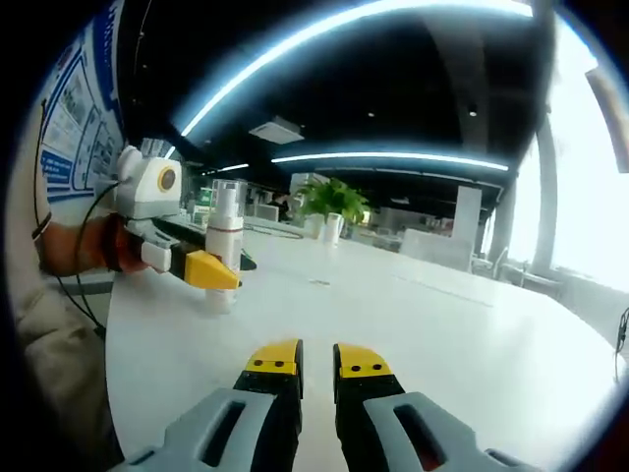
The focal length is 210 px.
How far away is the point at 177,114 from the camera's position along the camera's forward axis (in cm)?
291.9

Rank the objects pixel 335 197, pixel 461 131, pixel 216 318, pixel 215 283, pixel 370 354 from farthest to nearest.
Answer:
pixel 461 131 → pixel 335 197 → pixel 216 318 → pixel 215 283 → pixel 370 354

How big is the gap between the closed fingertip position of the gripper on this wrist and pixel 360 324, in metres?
0.118

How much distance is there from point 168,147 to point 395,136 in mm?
5400

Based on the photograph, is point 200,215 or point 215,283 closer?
point 215,283

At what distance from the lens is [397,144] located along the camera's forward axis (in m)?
3.255

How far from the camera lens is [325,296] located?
309 millimetres

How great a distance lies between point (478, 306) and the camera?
35.3 cm

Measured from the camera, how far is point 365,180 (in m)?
5.075

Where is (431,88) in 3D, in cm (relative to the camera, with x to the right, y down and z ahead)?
(126.3, -178.1, 167.6)

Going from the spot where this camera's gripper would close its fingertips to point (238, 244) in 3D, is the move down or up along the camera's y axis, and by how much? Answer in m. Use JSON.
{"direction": "up", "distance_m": 0.054}

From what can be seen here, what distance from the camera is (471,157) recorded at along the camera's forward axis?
2732 mm

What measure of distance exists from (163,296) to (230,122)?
4421mm

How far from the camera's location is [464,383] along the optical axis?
0.123 metres

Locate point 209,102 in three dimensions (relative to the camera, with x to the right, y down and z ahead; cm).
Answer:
(-184.9, -228.6, 246.1)

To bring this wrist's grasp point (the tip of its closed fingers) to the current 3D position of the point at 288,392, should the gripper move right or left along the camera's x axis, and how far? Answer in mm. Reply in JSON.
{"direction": "left", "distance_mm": 23}

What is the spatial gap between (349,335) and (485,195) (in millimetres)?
5514

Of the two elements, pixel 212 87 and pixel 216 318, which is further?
pixel 212 87

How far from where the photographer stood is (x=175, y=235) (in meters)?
0.189

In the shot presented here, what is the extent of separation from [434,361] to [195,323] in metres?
0.237

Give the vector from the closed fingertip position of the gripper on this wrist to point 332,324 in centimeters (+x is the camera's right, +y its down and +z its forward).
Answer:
(0.0, 3.8, 9.5)

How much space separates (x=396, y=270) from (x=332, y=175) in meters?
4.787

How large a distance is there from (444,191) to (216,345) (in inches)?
215.72

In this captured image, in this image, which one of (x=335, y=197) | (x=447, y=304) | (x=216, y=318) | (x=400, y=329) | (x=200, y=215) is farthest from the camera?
(x=335, y=197)

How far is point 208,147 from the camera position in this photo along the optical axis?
15.176ft

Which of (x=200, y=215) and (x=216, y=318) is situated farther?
(x=200, y=215)

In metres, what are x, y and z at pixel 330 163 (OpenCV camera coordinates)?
(0.188, -1.904, 4.784)
